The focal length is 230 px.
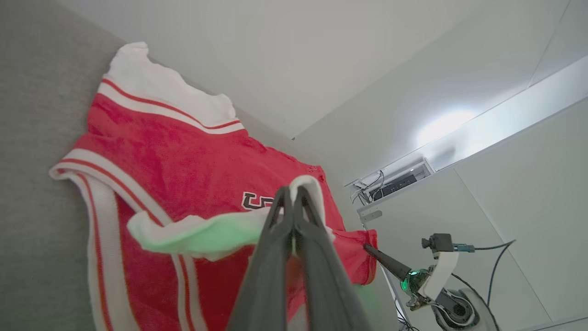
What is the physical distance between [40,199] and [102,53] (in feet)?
0.535

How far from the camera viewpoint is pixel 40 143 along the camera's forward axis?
0.138 m

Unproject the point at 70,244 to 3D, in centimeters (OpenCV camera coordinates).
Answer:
(-12.6, 4.9, 12.4)

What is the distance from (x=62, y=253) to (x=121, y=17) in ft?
1.278

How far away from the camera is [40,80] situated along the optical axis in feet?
0.516

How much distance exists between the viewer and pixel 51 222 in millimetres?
122

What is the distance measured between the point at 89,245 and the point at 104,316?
0.040 m

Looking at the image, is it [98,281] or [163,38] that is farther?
[163,38]

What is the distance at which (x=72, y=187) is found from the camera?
139mm

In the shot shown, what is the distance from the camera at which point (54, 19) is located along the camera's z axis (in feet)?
0.646

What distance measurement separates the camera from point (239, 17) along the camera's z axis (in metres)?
0.417

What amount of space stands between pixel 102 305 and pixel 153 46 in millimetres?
427

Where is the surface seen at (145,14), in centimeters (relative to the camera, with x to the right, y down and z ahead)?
(-23.9, -23.3, 36.2)

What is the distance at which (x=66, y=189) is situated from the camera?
5.37 inches

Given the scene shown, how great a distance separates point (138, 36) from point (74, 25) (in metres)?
0.196

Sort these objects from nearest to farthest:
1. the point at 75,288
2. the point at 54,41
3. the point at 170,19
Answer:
the point at 75,288, the point at 54,41, the point at 170,19

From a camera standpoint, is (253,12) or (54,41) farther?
(253,12)

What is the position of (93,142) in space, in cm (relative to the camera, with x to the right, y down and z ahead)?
(-14.6, -1.1, 16.4)

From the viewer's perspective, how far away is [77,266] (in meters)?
0.122

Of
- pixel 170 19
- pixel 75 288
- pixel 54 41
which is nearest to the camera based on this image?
pixel 75 288

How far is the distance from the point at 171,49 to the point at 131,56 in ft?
0.703

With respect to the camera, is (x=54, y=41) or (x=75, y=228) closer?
(x=75, y=228)

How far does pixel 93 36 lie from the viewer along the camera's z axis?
0.727 ft
